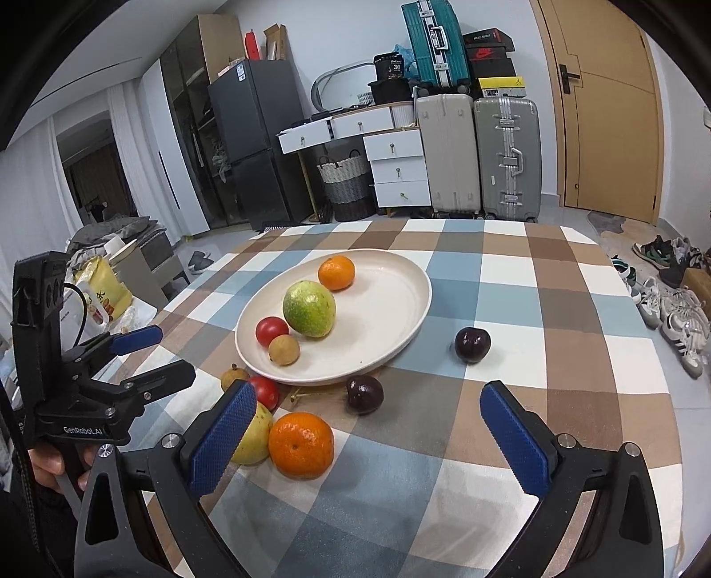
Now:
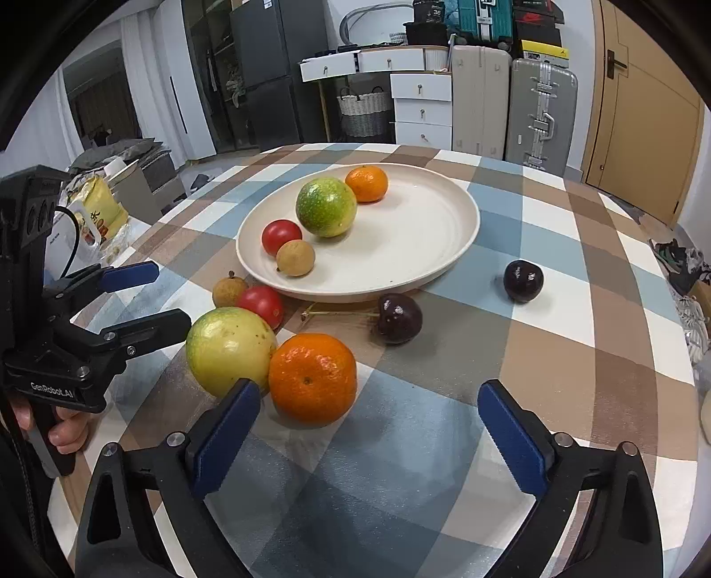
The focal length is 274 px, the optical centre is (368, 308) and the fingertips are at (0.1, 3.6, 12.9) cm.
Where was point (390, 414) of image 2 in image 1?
[364, 466]
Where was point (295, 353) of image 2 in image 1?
[284, 428]
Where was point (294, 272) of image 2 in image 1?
[284, 361]
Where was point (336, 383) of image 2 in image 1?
[315, 447]
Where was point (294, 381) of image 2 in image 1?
[285, 448]
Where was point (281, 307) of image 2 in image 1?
[276, 392]
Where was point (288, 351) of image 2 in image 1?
[280, 426]
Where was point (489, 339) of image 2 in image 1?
[444, 399]
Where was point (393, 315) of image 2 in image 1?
[358, 392]
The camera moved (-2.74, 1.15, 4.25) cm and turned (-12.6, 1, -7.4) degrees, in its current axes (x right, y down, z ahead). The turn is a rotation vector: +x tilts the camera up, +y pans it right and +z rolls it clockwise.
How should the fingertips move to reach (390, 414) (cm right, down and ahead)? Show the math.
Same point in image 1: (364, 466)
Lens distortion: too large to triangulate
Depth by eye ≈ 12.8 cm
Right of the camera ≈ 1.1 cm
Down from the camera ≈ 5.3 cm
From the fingertips = (right, down, depth) - fingertips = (1.1, 5.3, 12.8) - (0.1, 3.6, 12.9) = (1.0, 1.7, -0.1) cm
Between the fingers? maybe
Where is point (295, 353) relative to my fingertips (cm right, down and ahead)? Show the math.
Same point in image 1: (284, 428)
Lens distortion: too large to triangulate
Depth by eye ≈ 11.5 cm
Right of the camera ≈ -3.2 cm
Down from the camera ≈ 2.0 cm
From the fingertips = (right, down, depth) - fingertips = (-3.2, 2.0, 11.5) - (0.1, 3.6, 12.9) = (-3.3, -1.6, -1.4) cm
Between the fingers? no
